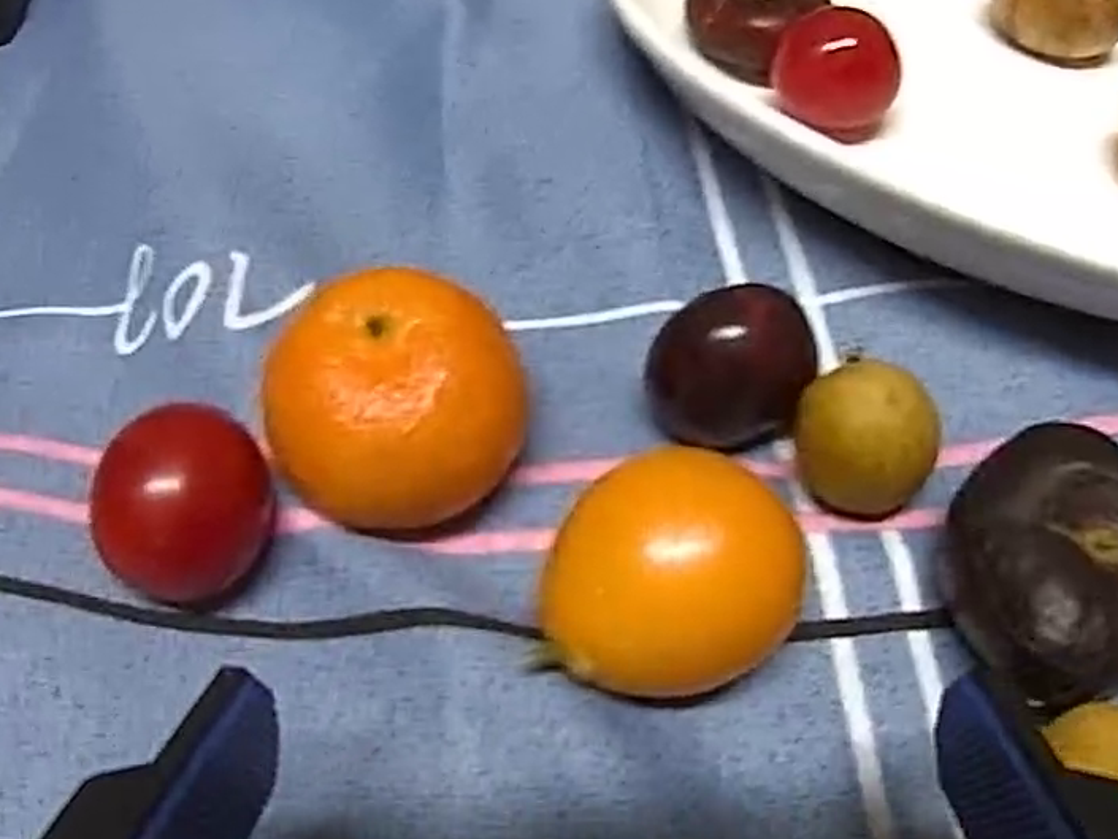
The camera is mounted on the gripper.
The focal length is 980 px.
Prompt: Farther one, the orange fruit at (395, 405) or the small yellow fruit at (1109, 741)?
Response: The orange fruit

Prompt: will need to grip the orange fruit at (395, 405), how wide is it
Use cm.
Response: About 4.3 centimeters

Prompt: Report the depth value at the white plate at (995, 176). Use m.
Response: About 0.222 meters

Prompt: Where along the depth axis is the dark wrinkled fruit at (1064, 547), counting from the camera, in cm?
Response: About 13.6 centimeters

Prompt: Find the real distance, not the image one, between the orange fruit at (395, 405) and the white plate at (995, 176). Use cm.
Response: About 15.9 centimeters

